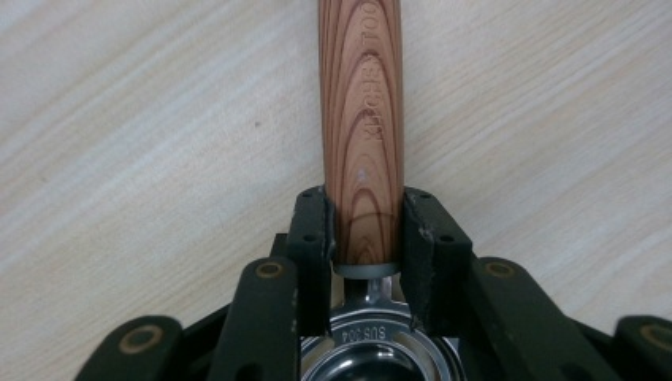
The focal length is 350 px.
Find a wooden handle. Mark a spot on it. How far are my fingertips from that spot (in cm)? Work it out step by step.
Where the fingertips would meet: pixel (365, 213), depth ≈ 11.4 cm
Wooden handle: pixel (360, 102), depth ≈ 8.9 cm
Ahead = object depth - fingertip depth = 8.9 - 11.4 = -2.5 cm
Right of the fingertips ≈ -0.3 cm
Down from the fingertips ≈ -3.0 cm
Total distance = √(ahead² + right² + down²) = √((-2.5)² + (-0.3)² + (-3.0)²) = 3.9 cm
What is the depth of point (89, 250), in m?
0.125
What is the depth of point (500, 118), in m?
0.130
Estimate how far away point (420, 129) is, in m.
0.130
